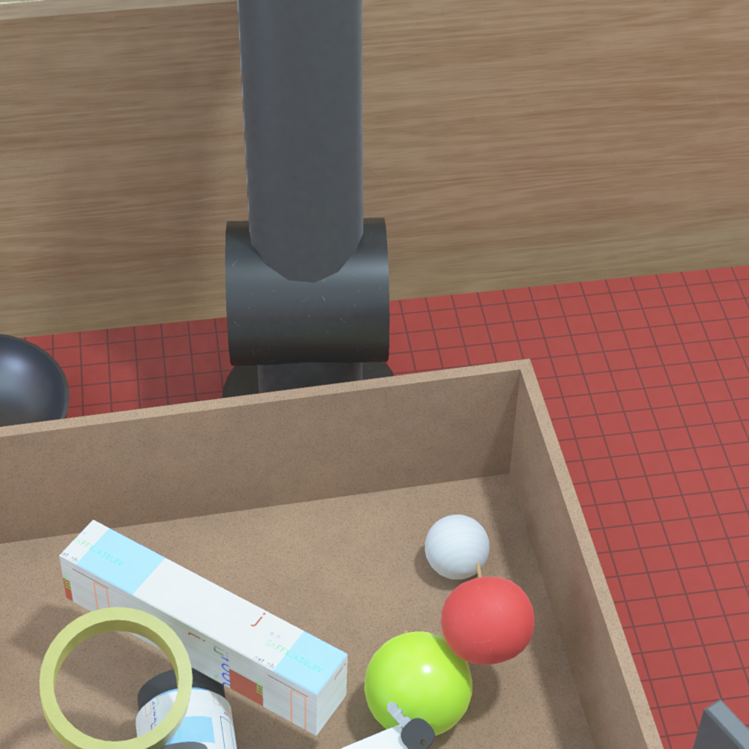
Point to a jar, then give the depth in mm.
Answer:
[200,715], 1068 mm

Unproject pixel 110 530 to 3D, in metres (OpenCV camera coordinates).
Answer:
(-0.176, 0.104, 1.113)

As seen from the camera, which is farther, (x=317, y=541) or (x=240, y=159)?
(x=240, y=159)

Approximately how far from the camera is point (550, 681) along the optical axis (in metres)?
1.159

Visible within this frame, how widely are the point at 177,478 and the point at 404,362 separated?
24.2 cm

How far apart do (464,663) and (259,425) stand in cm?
22.9

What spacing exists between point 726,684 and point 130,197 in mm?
599

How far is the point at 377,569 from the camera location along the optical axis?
122.4 centimetres

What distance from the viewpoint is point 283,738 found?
112.6 cm

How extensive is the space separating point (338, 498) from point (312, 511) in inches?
0.91

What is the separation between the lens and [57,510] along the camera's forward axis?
1.222m

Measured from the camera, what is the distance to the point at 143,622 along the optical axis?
1037 mm

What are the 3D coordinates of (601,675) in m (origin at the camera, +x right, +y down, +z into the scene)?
(0.147, 0.196, 1.081)

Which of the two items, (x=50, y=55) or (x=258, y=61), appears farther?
(x=50, y=55)

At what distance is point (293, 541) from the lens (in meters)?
1.241

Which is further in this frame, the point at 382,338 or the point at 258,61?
the point at 382,338

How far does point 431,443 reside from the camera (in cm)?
124.5

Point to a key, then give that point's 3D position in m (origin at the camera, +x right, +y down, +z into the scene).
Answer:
[413,729], at (0.025, 0.228, 1.069)

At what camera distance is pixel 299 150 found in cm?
110.7
